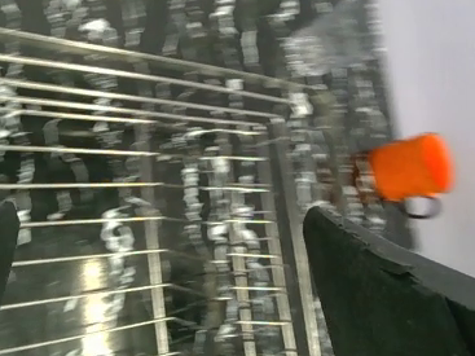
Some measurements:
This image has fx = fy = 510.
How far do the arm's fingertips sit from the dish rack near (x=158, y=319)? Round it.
Approx. 14 in.
